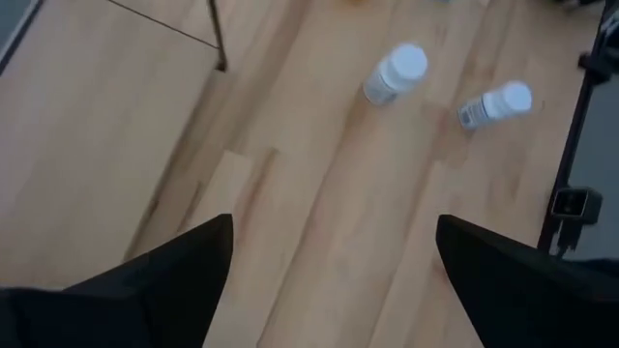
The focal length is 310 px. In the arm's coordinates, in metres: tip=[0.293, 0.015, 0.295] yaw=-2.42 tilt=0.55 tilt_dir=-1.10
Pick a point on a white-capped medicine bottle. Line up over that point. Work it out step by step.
White-capped medicine bottle: pixel (398, 73)
Where the gripper would land: (284, 233)
Error right in the image ≈ 0.120 m
Error up in the image ≈ 0.179 m
Image right, in the arm's axes = (cos(yaw), sin(yaw)) = (cos(-2.42), sin(-2.42)) = (-0.751, -0.661)
Image up, in the arm's axes = (-sin(yaw), cos(yaw)) = (0.661, -0.751)
Move = error right × image right + error up × image up = 0.120 × (-0.751, -0.661) + 0.179 × (0.661, -0.751) = (0.028, -0.214) m
New position = tip + move = (0.293, 0.015) + (0.028, -0.214) = (0.321, -0.199) m
Distance to move = √(0.028² + (-0.214)²) = 0.216 m
Lined up already (within 0.02 m)? 0.216 ≥ 0.02, so no
